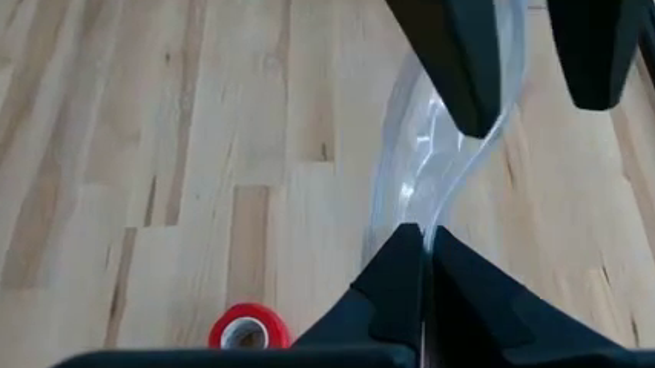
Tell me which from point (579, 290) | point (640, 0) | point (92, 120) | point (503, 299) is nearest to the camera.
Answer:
point (503, 299)

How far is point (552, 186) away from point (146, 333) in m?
0.351

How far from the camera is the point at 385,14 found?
510mm

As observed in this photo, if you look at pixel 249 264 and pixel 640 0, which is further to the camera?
pixel 249 264

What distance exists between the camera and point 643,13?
0.312 ft

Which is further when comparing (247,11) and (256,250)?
(247,11)

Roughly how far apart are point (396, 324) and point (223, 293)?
0.354 metres

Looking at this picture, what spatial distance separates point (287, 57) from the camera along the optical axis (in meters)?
0.493

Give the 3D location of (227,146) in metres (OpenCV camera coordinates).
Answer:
(-0.088, -0.034, 0.454)

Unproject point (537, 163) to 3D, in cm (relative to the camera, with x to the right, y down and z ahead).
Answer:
(18.9, -1.8, 43.0)

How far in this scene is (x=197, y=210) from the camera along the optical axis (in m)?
0.431

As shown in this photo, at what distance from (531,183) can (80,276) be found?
1.245ft

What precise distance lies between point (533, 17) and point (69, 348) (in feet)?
1.686

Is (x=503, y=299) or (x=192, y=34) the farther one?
(x=192, y=34)

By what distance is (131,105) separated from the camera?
47.9 cm

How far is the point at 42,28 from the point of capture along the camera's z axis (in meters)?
0.524

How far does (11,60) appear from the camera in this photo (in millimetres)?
509

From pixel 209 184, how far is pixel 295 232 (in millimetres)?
88

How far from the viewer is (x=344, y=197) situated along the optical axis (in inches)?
16.83

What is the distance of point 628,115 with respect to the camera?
0.445 m

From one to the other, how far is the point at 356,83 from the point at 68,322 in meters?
0.310

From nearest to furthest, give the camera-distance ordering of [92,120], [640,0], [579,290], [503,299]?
1. [503,299]
2. [640,0]
3. [579,290]
4. [92,120]

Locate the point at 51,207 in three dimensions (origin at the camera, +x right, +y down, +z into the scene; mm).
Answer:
(-229, 19, 439)
